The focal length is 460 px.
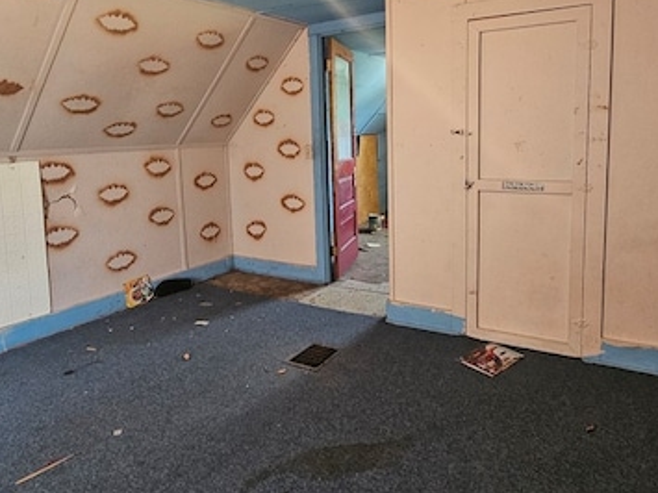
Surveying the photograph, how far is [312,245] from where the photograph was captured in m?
3.97

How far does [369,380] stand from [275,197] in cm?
209

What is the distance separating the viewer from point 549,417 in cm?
207

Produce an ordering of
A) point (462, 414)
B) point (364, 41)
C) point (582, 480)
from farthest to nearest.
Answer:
point (364, 41), point (462, 414), point (582, 480)

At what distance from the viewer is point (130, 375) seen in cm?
263

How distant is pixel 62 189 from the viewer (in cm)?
313

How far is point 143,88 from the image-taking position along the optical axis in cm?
305

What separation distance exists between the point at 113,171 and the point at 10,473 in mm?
2047

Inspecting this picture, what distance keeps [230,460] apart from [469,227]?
1708mm

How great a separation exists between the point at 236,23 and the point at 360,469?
2751 millimetres

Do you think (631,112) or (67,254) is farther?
(67,254)

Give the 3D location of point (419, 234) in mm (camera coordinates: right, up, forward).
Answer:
(587, 100, 2895)

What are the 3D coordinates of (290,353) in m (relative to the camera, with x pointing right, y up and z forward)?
(-0.21, -0.58, 2.79)

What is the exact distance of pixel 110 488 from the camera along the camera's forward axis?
185 centimetres

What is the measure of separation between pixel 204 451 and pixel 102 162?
7.32 feet

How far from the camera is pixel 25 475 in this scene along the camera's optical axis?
1.94 metres

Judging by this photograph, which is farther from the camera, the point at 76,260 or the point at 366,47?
the point at 366,47

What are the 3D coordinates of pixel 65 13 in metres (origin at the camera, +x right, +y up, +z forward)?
(-1.34, 1.21, 2.29)

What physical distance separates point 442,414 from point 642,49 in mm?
1976

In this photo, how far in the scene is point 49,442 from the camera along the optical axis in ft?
6.98

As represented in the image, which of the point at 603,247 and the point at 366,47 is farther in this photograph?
the point at 366,47

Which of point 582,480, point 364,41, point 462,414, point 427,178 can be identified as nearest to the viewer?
point 582,480

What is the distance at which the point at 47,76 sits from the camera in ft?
8.37
